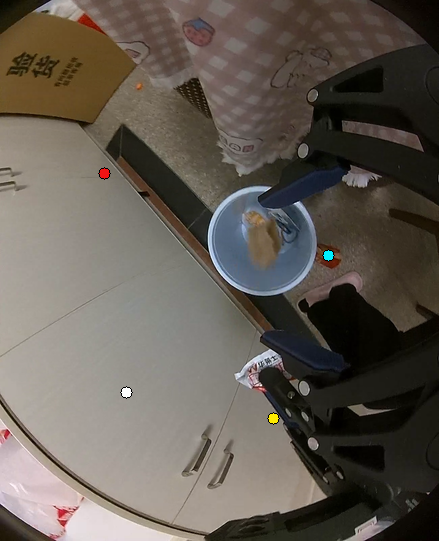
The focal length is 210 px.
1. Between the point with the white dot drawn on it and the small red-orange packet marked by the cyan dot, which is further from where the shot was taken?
The small red-orange packet marked by the cyan dot
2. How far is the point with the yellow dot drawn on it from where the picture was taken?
0.475 m
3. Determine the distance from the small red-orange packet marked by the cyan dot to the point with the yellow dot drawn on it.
0.525 m
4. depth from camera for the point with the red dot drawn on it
0.636 m
